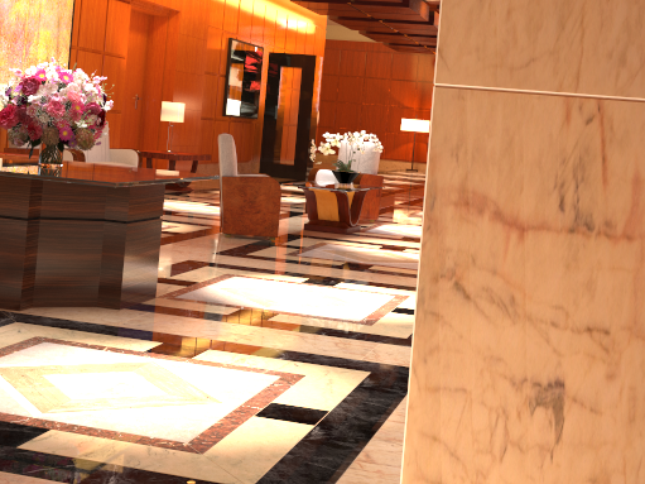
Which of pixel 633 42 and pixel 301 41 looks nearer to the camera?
pixel 633 42

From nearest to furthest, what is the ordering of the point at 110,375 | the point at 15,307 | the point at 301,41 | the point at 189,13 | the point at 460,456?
the point at 460,456
the point at 110,375
the point at 15,307
the point at 189,13
the point at 301,41

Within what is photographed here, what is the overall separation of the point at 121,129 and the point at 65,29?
127 inches

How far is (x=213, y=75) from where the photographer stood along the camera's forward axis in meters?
19.8

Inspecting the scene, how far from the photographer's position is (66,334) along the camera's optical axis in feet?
18.2

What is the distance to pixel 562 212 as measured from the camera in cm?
146

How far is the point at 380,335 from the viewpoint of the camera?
6252 millimetres

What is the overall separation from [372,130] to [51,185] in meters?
27.8

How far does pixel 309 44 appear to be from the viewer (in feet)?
84.5

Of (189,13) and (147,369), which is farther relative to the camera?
(189,13)

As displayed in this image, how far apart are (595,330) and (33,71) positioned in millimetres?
5523

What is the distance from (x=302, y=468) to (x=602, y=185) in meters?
2.50

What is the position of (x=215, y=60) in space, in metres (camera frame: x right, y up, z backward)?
(-1.91, 3.23, -19.71)

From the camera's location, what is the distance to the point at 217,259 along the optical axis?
29.1ft

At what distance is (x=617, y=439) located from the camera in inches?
57.9

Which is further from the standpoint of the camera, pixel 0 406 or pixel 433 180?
pixel 0 406

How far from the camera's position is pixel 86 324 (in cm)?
585

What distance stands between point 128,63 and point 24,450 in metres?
13.9

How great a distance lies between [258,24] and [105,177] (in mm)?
16295

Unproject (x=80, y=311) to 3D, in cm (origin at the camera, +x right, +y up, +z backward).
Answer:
(-133, -37, -618)

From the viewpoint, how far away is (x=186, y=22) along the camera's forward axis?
58.2ft

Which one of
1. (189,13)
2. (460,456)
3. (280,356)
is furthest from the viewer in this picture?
(189,13)

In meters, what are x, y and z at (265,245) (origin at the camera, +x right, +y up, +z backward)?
(-0.51, -0.03, -10.14)
